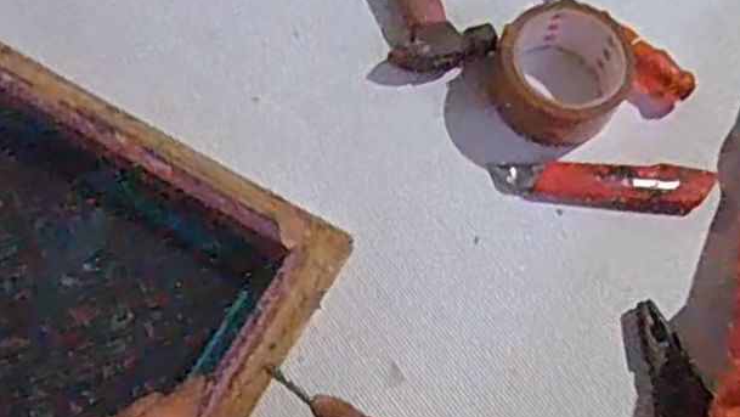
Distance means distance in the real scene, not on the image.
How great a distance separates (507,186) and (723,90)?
0.186m

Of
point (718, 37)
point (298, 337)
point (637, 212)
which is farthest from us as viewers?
point (718, 37)

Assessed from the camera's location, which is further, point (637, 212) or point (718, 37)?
point (718, 37)

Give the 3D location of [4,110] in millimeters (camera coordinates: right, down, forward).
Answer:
(-254, -68, 580)

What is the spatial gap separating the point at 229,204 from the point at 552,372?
0.245 metres

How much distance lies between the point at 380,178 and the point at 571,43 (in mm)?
177

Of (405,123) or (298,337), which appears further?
(405,123)

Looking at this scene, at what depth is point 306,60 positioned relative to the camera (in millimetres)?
645

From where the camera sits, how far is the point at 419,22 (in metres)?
0.650

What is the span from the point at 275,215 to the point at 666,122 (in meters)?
0.305

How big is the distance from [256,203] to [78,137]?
132 millimetres

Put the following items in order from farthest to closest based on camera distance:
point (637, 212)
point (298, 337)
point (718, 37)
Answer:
point (718, 37) > point (637, 212) > point (298, 337)

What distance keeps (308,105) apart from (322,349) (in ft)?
0.609

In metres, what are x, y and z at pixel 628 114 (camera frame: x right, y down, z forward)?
(0.193, -0.070, 0.632)

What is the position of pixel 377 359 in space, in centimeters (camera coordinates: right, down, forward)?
(0.5, 10.3, 57.8)

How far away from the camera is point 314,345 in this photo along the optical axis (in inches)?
22.61

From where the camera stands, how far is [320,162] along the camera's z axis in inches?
24.60

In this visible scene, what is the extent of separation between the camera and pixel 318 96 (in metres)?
0.639

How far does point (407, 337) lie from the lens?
585 millimetres

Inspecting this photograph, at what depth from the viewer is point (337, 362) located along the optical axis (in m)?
0.573

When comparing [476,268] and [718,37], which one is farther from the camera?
[718,37]

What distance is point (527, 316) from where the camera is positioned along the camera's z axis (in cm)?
58.8

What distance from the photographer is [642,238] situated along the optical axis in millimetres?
601
